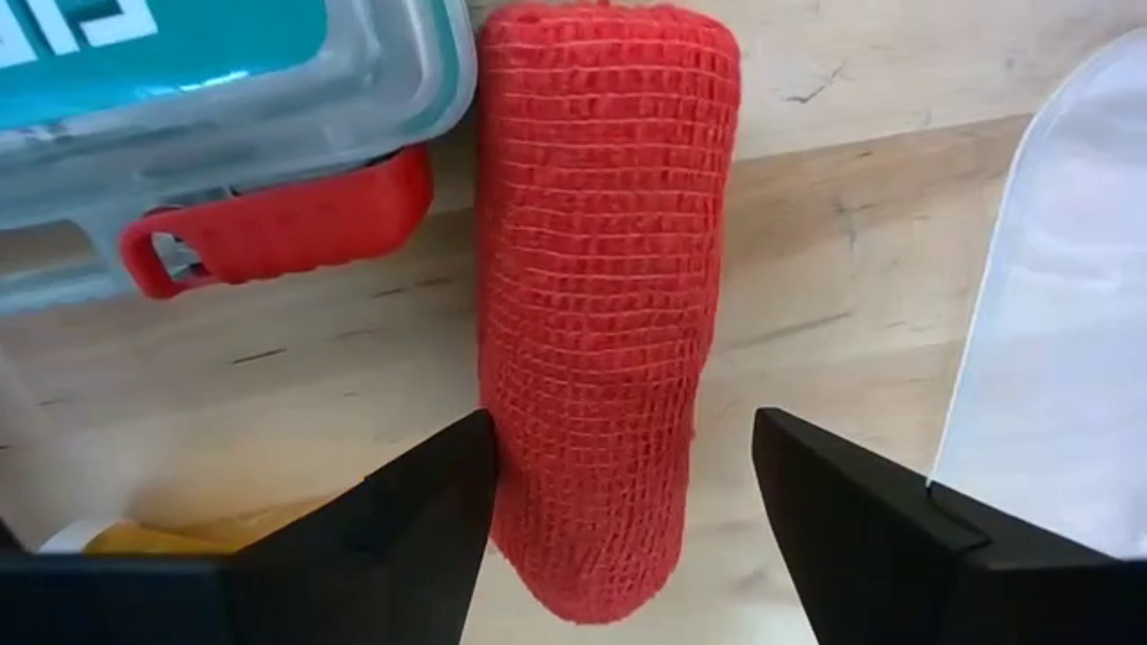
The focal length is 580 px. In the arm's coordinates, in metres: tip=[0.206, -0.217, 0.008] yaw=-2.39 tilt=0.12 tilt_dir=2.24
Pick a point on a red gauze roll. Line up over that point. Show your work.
Red gauze roll: pixel (612, 79)
Spot straight below the gripper: (632, 429)
Error right in the picture: about -0.005 m
Error up in the picture: about 0.062 m
Picture right, in the arm's axes = (cos(yaw), sin(yaw)) = (cos(-2.39), sin(-2.39)) = (-0.731, -0.683)
Picture up, in the arm's axes = (-sin(yaw), cos(yaw)) = (0.683, -0.731)
Move = error right * picture right + error up * picture up = -0.005 * (-0.731, -0.683) + 0.062 * (0.683, -0.731) = (0.046, -0.042) m
New position = tip + move = (0.206, -0.217) + (0.046, -0.042) = (0.252, -0.259) m
Distance to move = sqrt(0.046^2 + (-0.042)^2) = 0.062 m
Lined up already (within 0.02 m)? 0.062 >= 0.02, so no
